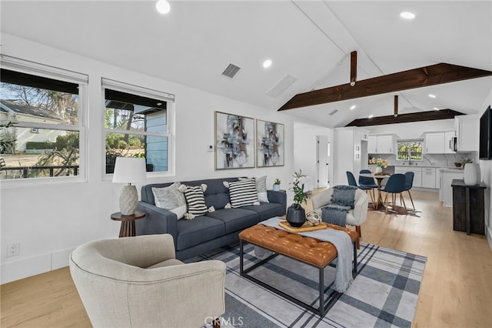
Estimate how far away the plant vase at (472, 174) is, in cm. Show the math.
Opposite edges: (471, 162), (471, 185)
Real size ≈ 37.7 cm
Apparent size = 185 - 162 = 23 px
Focal length ≈ 230 px
Depth = focal length × real size / apparent size = 230 × 37.7 / 23 = 377.0 cm
